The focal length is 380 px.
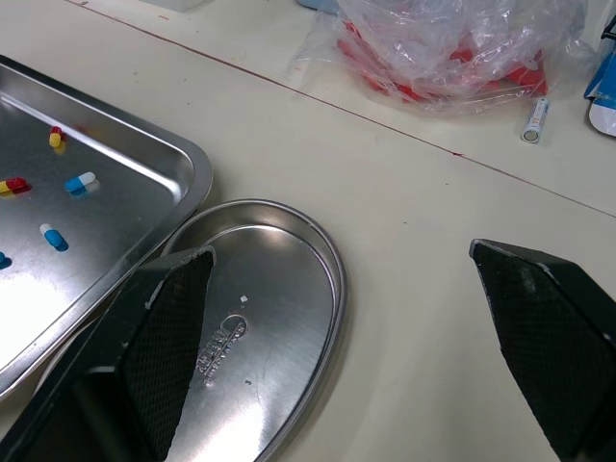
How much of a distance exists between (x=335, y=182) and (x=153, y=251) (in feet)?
0.439

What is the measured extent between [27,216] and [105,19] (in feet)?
0.958

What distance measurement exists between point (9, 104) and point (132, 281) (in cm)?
37.3

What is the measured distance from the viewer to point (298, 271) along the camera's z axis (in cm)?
22.5

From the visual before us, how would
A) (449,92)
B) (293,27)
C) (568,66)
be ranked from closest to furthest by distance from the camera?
(449,92), (568,66), (293,27)

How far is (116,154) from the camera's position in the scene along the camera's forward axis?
29.2 centimetres

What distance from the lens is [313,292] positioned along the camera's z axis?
0.215 meters

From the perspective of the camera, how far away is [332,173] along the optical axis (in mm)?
282

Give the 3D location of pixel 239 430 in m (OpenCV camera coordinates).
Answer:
(-0.034, 0.095, 0.177)

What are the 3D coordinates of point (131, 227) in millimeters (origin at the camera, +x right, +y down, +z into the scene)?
(-120, -3, 251)

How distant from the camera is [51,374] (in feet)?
0.185

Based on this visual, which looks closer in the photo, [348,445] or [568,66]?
[348,445]

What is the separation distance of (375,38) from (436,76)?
57mm

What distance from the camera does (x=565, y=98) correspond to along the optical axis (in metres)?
0.339

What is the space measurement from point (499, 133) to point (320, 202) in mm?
171

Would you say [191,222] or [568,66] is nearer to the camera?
[191,222]

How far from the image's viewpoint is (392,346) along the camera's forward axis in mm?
200

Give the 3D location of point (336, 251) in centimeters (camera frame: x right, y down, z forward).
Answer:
(1.5, 1.2, 21.8)

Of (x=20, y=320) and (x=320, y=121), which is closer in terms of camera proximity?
(x=20, y=320)

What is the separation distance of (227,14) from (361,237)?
0.347 meters

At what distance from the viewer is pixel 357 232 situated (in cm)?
24.8

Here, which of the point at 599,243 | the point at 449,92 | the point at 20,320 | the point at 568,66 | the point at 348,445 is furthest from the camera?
the point at 568,66

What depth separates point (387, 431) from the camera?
0.176 metres
